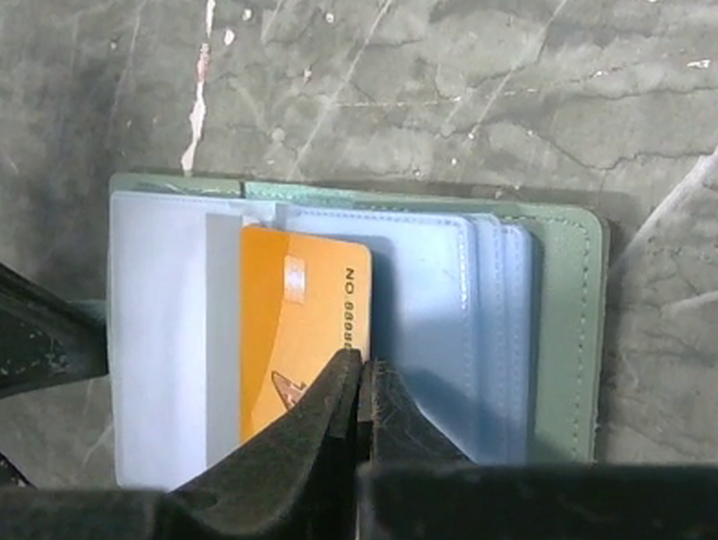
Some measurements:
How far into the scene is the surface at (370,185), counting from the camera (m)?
Close to 0.169 meters.
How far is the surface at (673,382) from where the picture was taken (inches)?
The depth is 5.1 inches.
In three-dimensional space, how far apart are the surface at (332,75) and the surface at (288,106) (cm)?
approx 1.6 centimeters
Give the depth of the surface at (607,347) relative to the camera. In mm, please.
I'd say 137 millimeters.
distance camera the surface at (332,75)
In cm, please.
Depth: 17.2 centimeters.
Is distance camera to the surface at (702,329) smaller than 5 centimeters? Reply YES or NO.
NO
